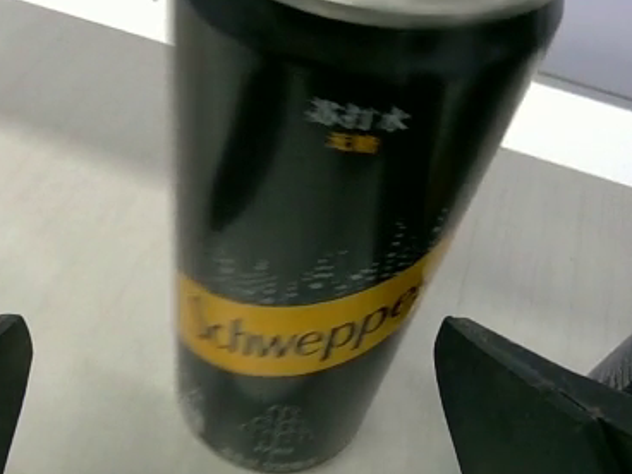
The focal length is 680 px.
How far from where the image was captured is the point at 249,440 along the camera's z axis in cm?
16.8

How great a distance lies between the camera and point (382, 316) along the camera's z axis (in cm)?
12.9

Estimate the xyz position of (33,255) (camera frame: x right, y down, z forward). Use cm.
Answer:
(-9.5, 0.6, 21.9)

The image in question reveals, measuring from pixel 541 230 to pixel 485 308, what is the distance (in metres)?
0.045

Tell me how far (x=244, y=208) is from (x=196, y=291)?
33mm

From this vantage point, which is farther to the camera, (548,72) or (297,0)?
(548,72)

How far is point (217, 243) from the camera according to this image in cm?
11.7

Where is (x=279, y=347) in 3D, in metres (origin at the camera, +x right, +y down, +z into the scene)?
(-0.007, 0.022, 0.132)

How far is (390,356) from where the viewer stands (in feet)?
0.509

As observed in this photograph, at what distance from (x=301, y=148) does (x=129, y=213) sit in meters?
0.157

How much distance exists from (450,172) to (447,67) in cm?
2.1

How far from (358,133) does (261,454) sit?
0.109 m

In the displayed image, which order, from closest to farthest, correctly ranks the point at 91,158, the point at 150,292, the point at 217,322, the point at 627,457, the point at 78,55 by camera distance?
the point at 627,457, the point at 217,322, the point at 150,292, the point at 91,158, the point at 78,55

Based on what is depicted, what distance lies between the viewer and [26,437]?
0.182 metres

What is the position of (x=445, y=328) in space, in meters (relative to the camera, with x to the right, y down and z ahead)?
(0.027, 0.019, 0.147)

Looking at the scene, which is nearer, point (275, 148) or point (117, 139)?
point (275, 148)

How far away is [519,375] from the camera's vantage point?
11.0 cm

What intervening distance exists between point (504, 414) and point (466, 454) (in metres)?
0.023

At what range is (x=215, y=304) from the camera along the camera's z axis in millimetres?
131

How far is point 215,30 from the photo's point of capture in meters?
0.090

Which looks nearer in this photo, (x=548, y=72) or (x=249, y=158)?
(x=249, y=158)

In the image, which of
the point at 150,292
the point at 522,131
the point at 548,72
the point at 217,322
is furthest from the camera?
the point at 548,72

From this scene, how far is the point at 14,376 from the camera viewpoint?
0.440 ft
